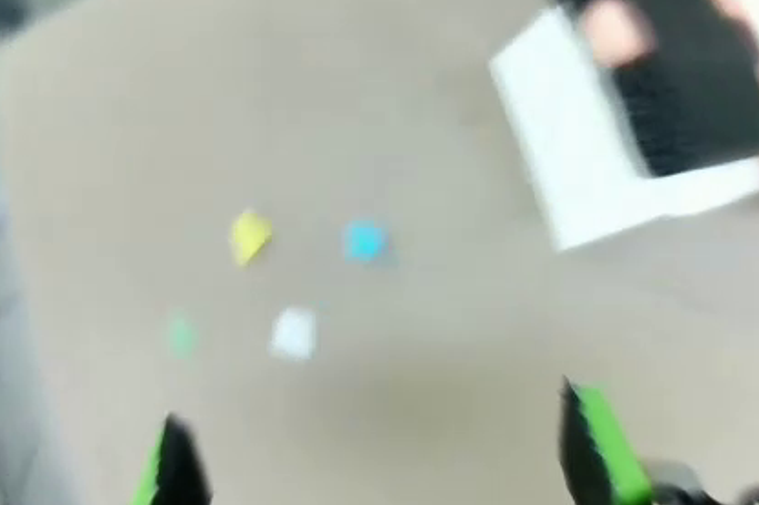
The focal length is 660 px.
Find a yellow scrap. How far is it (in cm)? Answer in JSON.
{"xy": [249, 236], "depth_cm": 36.2}
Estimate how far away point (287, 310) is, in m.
0.356
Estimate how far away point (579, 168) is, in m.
0.288
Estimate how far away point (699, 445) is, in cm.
29.5
